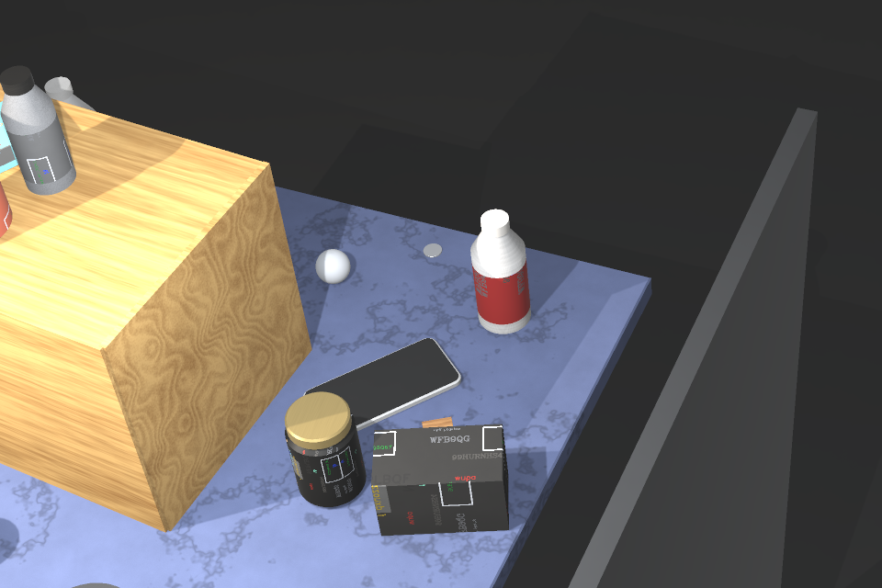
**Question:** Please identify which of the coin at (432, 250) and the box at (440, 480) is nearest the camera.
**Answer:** The box.

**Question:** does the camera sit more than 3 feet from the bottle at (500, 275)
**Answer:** Yes.

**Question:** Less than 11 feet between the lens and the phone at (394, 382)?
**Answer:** Yes.

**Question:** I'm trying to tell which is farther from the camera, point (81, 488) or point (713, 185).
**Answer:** Point (713, 185).

